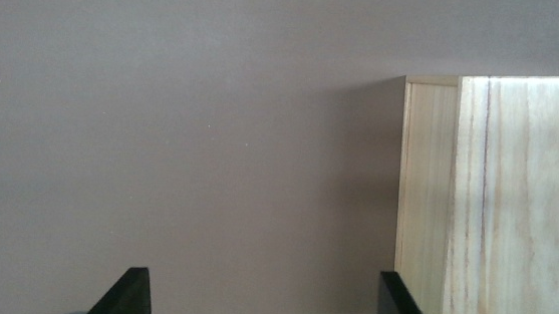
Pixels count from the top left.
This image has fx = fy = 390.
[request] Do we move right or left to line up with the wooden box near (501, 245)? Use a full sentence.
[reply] To grasp the wooden box near (501, 245), the jaws have to slide right.
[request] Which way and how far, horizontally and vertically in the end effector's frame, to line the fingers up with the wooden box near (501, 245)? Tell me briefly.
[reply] It's 244 mm right and 69 mm down.
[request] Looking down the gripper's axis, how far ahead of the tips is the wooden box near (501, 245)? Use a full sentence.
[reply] Along where the gripper points, the separation between its tips and the wooden box near (501, 245) is 257 mm.
